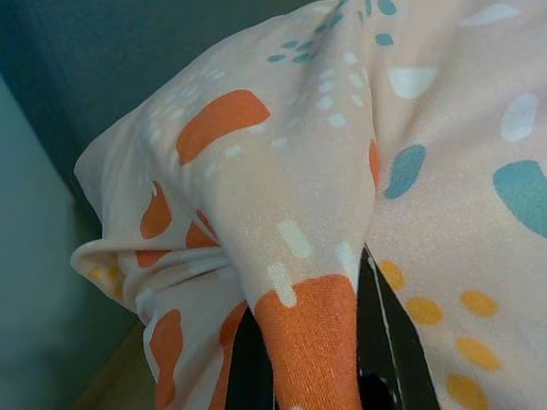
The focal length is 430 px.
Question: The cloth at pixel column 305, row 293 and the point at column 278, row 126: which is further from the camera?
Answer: the point at column 278, row 126

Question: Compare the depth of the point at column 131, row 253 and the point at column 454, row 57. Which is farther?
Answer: the point at column 131, row 253

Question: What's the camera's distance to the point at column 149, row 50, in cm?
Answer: around 41.9 cm

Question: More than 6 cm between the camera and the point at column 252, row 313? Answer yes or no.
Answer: yes

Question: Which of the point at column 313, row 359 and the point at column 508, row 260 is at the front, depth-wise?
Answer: the point at column 313, row 359

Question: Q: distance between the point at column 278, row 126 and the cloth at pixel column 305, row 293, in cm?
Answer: around 4.8 cm

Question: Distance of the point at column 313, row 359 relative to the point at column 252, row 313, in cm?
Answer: around 1.6 cm

